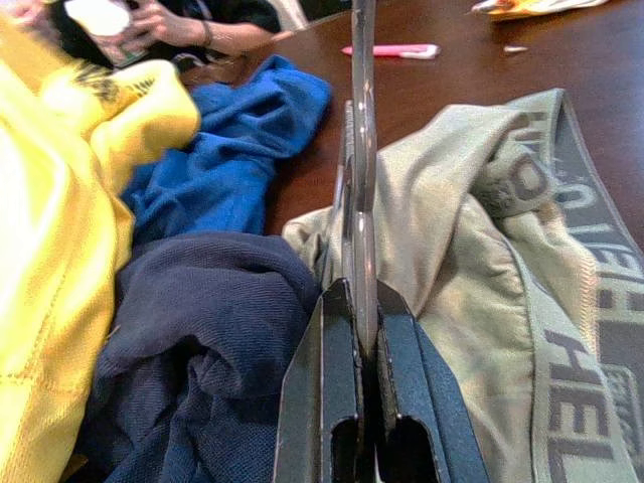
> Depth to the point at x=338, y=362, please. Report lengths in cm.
7.3 centimetres
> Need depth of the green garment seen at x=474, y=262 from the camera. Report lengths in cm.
14.6 centimetres
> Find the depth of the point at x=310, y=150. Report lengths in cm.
32.6 centimetres
